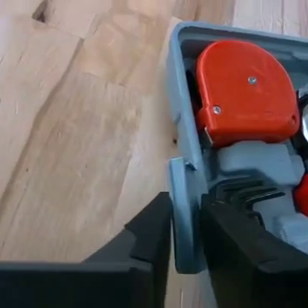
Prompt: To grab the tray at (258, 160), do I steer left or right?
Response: right

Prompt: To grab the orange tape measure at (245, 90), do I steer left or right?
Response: right

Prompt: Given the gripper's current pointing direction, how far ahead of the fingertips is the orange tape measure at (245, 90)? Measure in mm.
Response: ~45 millimetres

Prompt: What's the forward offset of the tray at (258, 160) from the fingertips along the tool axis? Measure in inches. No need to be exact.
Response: ~1 inch

